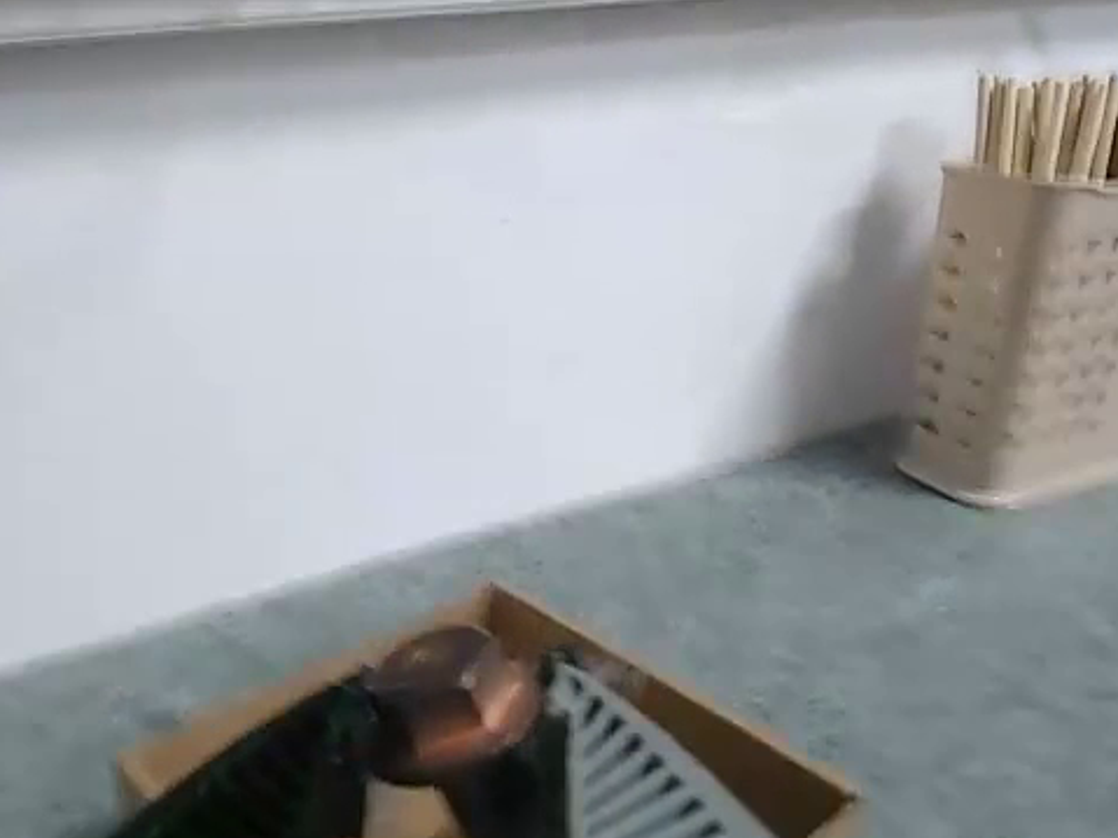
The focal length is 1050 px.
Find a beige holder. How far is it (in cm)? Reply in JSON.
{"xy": [1065, 283], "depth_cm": 50.6}
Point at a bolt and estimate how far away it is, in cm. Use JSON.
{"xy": [439, 708], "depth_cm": 11.1}
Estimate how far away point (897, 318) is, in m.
0.64
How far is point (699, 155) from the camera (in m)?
0.52
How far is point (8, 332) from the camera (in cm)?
39.7
